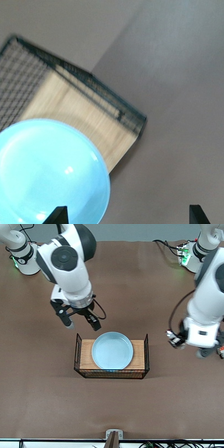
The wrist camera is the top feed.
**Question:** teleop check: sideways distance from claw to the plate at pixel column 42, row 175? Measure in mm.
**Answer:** 133 mm left

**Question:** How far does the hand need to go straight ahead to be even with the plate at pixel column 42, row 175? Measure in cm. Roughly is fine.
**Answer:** around 14 cm

